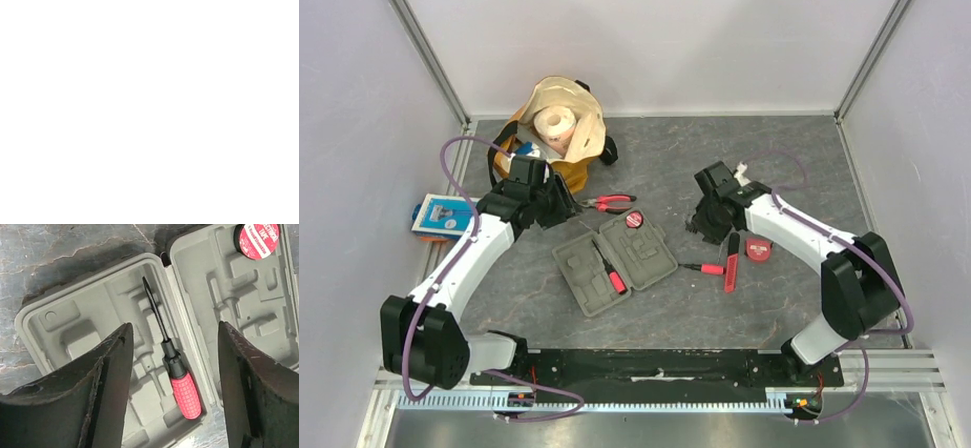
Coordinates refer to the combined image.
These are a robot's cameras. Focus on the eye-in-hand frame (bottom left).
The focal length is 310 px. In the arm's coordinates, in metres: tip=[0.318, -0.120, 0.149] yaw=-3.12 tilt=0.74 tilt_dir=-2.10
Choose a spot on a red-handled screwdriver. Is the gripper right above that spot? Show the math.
Red-handled screwdriver: at (181, 380)
Where the gripper would land: (108, 278)
Gap right in the image ≈ 0.062 m
Gap up in the image ≈ -0.102 m
Image right, in the arm's axes = (cos(yaw), sin(yaw)) = (cos(-3.12), sin(-3.12)) = (-1.000, -0.022)
Image up, in the arm's axes = (-sin(yaw), cos(yaw)) = (0.022, -1.000)
Move = gap right × image right + gap up × image up = 0.062 × (-1.000, -0.022) + (-0.102) × (0.022, -1.000) = (-0.064, 0.101) m
Target = tip + move = (0.318, -0.120) + (-0.064, 0.101) = (0.254, -0.019) m
Distance to move = √((-0.064)² + 0.101²) = 0.120 m
Lined up (within 0.02 m)? 0.120 ≥ 0.02, so no
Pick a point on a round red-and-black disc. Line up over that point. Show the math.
Round red-and-black disc: at (260, 237)
Where the gripper would land: (108, 278)
Gap right in the image ≈ 0.142 m
Gap up in the image ≈ 0.032 m
Image right, in the arm's axes = (cos(yaw), sin(yaw)) = (cos(-3.12), sin(-3.12)) = (-1.000, -0.022)
Image up, in the arm's axes = (-sin(yaw), cos(yaw)) = (0.022, -1.000)
Move = gap right × image right + gap up × image up = 0.142 × (-1.000, -0.022) + 0.032 × (0.022, -1.000) = (-0.141, -0.035) m
Target = tip + move = (0.318, -0.120) + (-0.141, -0.035) = (0.177, -0.155) m
Distance to move = √((-0.141)² + (-0.035)²) = 0.145 m
Lined up already (within 0.02 m)? 0.145 ≥ 0.02, so no
